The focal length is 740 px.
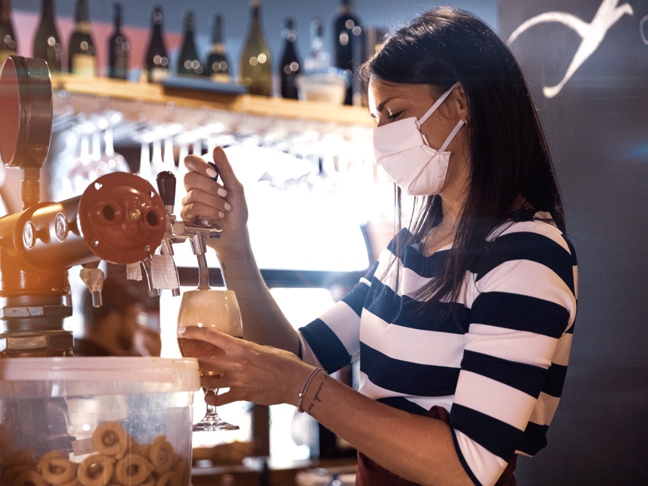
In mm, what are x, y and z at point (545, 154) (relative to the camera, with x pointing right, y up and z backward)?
(364, 145, -1211)

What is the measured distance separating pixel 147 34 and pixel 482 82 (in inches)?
110

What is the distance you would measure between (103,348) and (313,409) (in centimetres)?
86

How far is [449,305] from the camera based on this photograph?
1.12 m

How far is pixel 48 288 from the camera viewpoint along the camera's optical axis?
85cm

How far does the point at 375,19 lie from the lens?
3673 mm

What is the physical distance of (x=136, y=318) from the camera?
173 centimetres

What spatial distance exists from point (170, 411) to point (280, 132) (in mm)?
2283

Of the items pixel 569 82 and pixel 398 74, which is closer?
pixel 398 74

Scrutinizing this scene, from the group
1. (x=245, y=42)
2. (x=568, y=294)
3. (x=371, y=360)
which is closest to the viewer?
(x=568, y=294)

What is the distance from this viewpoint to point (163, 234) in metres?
0.72

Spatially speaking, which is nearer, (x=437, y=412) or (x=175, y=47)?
(x=437, y=412)

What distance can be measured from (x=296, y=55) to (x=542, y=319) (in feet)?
8.77

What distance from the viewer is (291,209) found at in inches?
115

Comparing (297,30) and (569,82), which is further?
(297,30)

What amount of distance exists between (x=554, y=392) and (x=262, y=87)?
7.99 ft

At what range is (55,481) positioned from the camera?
2.36ft

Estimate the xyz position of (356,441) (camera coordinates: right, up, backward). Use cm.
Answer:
(5, -27, -102)

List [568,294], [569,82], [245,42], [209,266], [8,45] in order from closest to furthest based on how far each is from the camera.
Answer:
[568,294], [569,82], [209,266], [8,45], [245,42]

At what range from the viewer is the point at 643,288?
132cm

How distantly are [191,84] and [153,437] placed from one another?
2.02 metres

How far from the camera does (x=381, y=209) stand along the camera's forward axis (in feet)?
10.6

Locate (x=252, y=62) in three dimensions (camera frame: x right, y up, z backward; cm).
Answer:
(-33, 82, -337)
